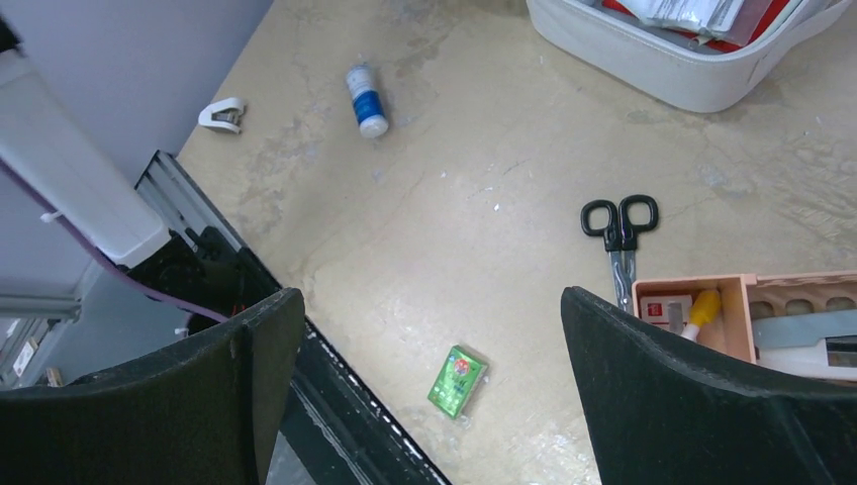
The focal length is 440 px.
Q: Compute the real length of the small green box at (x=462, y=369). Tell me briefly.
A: 0.060 metres, roughly.
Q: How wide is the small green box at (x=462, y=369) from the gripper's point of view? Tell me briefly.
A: The small green box at (x=462, y=369): about 0.036 metres.
